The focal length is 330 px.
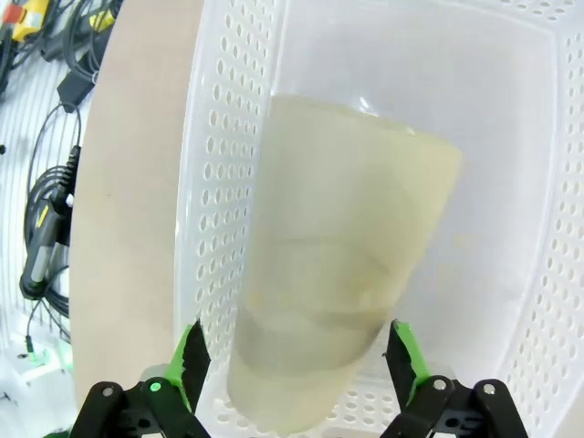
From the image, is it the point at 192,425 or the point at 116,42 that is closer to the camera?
the point at 192,425

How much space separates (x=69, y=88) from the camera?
1.281ft

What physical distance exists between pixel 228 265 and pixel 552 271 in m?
0.205

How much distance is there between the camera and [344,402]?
21.1cm

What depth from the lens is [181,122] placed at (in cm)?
22.0

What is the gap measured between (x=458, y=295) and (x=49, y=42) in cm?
64.1

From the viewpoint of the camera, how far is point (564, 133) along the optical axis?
167mm

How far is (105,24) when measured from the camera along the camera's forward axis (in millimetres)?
363

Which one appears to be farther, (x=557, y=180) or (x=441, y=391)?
(x=557, y=180)

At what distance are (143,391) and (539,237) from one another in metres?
0.233

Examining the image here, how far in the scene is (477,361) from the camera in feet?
0.629

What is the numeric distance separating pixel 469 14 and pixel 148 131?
9.88 inches

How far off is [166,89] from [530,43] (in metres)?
0.272

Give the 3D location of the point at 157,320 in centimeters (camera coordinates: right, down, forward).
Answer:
(-10.6, 7.0, 23.7)

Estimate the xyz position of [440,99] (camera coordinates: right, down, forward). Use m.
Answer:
(0.093, -0.083, 0.185)

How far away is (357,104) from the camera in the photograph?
19.6cm

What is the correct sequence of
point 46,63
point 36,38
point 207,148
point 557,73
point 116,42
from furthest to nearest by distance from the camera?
1. point 46,63
2. point 36,38
3. point 116,42
4. point 557,73
5. point 207,148

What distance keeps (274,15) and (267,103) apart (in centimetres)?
6.5

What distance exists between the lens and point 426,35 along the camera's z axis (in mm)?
182

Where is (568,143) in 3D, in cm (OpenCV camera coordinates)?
(19.0, -6.1, 16.7)

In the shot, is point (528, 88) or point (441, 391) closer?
point (441, 391)

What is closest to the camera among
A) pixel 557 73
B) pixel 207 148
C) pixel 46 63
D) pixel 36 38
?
pixel 207 148

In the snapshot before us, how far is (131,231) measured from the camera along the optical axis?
9.26 inches
